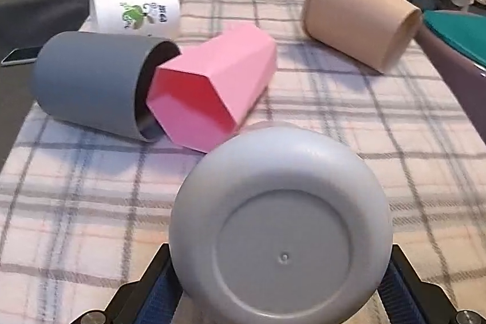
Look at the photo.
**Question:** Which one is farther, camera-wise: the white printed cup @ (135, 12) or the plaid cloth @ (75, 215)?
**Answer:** That would be the white printed cup.

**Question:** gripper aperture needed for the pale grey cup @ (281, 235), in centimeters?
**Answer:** Something like 6.2 centimeters.

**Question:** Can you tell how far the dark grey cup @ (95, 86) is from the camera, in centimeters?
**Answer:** The dark grey cup @ (95, 86) sits about 19.7 centimeters away.

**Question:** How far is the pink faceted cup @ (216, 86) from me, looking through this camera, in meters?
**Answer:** Approximately 0.196 meters.

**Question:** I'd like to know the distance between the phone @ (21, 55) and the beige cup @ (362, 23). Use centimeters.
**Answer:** I'd say 76.9 centimeters.

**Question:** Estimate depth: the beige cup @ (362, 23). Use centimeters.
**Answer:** I'd estimate 28.4 centimeters.

